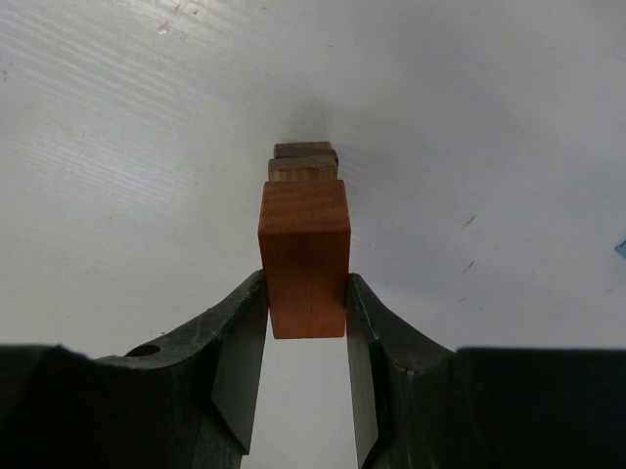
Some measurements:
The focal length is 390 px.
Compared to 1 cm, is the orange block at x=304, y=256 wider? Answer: Yes.
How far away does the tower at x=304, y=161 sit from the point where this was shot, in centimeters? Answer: 16.7 cm.
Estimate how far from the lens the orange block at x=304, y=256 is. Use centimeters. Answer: 12.9 cm.
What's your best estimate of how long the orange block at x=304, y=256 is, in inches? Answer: 2.5 in.
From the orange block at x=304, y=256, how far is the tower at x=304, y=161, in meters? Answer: 0.054 m.
